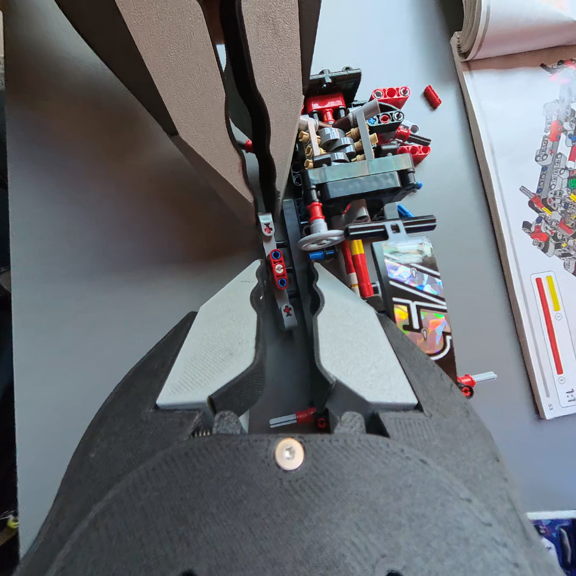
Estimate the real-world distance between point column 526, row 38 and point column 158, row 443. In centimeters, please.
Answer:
Close to 29.5 cm.
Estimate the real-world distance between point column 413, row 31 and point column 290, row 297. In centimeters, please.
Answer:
Close to 21.5 cm.
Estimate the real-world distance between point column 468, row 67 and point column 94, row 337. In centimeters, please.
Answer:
Close to 31.3 cm.
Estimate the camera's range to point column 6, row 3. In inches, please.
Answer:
6.5 in or so.
